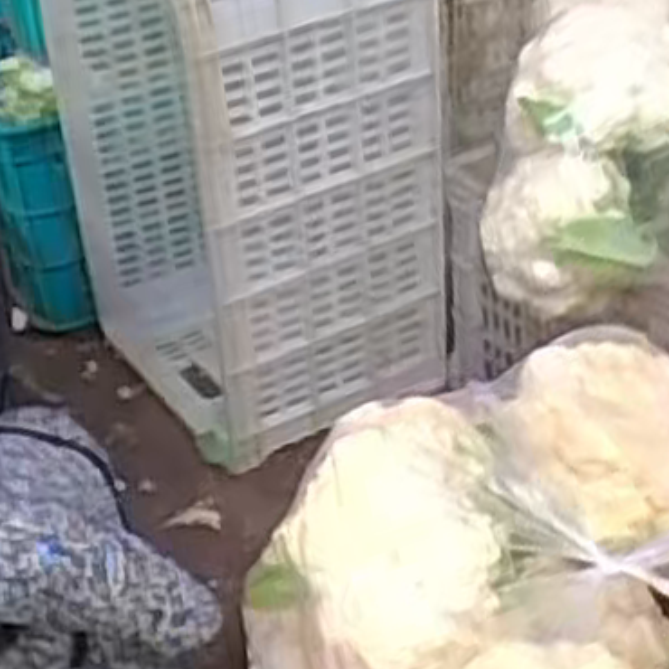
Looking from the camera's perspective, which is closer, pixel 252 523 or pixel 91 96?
pixel 252 523

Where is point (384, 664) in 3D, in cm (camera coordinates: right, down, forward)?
(2.7, 18.0, 76.3)

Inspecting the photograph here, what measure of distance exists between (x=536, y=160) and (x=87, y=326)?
2.416ft

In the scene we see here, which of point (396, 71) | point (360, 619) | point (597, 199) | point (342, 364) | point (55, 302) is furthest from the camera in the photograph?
point (55, 302)

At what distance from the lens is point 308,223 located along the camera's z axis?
1.31 metres

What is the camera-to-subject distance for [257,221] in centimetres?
127.2

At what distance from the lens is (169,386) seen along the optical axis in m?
1.54

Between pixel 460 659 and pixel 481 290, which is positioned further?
pixel 481 290

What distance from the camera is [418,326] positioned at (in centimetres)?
143.8

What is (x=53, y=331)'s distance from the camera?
167.5 cm

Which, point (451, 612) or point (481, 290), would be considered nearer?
point (451, 612)

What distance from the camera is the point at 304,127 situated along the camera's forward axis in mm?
1254

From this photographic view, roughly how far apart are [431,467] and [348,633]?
0.347 ft

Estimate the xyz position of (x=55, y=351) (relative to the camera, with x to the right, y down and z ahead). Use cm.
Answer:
(-33.6, 2.1, 165.7)

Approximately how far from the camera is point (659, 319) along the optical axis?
1158 millimetres

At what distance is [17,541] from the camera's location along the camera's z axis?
75.2cm

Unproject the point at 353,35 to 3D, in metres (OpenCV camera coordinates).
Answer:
(0.016, -0.261, 1.220)

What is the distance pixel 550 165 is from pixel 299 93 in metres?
0.24

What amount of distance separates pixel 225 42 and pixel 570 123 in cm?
28.8

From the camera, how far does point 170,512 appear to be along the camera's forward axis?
1356mm

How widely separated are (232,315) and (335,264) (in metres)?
0.12

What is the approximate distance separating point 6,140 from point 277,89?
457 millimetres

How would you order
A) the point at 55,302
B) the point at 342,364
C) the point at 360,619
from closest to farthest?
the point at 360,619 → the point at 342,364 → the point at 55,302
